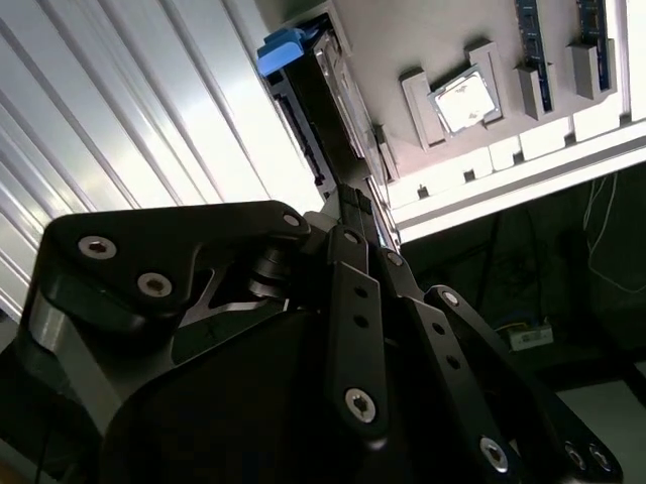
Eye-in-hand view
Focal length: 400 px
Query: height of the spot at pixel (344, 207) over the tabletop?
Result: approximately 18.6 centimetres
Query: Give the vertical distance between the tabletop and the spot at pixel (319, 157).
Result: approximately 15.6 centimetres
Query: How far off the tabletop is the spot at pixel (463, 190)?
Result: approximately 0.0 centimetres
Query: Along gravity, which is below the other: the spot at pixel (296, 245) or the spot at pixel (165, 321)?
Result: the spot at pixel (296, 245)
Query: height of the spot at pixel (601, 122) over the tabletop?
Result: approximately 0.0 centimetres
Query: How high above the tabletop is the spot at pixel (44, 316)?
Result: approximately 26.1 centimetres
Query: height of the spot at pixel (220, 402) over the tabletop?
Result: approximately 27.4 centimetres
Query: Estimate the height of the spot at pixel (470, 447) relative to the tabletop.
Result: approximately 27.6 centimetres
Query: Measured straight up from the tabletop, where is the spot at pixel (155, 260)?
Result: approximately 25.1 centimetres
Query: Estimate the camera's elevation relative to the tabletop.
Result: approximately 31.5 centimetres
